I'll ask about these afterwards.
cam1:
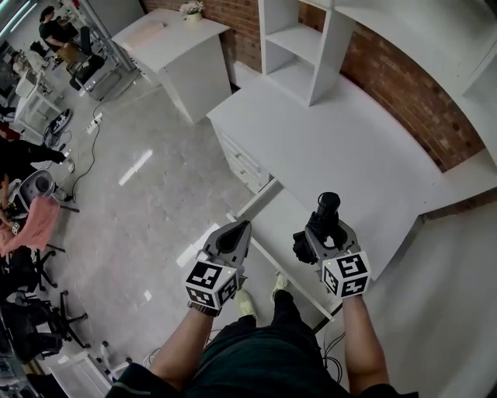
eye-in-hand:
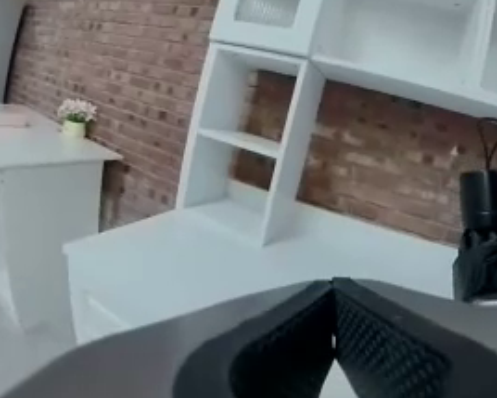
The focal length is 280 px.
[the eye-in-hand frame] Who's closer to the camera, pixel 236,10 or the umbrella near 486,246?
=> The umbrella near 486,246.
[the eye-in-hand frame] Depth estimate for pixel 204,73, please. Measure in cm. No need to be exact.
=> Roughly 74 centimetres.
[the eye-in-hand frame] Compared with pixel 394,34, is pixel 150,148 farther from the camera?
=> Yes.
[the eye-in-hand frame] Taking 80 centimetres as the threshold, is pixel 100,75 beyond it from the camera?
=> Yes.
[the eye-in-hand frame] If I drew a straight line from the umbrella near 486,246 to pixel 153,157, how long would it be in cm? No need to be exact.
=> Roughly 129 centimetres.
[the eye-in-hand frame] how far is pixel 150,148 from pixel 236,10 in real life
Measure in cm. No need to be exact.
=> Roughly 79 centimetres.
